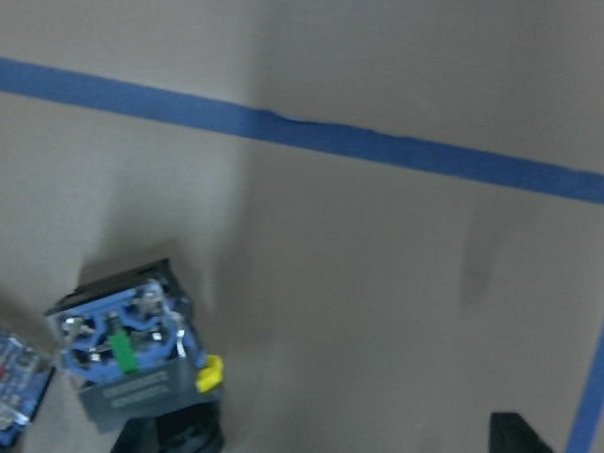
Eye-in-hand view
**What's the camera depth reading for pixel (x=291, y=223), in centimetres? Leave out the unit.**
18.4

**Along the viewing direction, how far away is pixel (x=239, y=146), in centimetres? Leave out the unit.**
17.8

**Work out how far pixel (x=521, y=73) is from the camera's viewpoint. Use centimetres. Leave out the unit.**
18.5

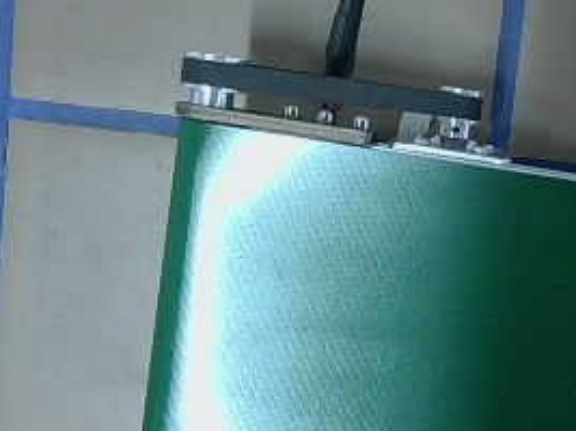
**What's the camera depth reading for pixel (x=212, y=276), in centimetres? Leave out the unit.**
41.0

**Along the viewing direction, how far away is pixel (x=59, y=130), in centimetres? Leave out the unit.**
49.3

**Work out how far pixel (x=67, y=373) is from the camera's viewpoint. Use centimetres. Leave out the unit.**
51.1

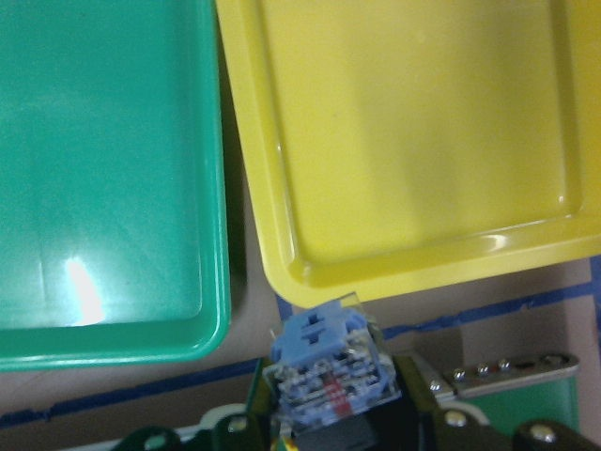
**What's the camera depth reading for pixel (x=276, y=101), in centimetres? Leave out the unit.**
29.4

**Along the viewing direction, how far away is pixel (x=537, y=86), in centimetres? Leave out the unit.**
30.8

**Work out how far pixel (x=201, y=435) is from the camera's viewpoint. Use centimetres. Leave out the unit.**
10.6

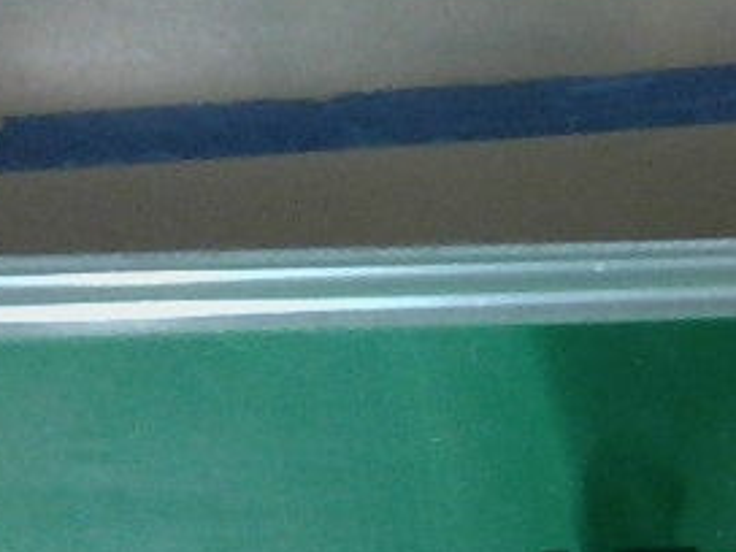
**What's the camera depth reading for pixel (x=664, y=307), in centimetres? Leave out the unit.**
15.0

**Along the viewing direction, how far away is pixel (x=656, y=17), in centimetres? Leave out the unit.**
20.6

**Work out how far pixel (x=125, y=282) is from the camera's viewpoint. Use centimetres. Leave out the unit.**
17.4

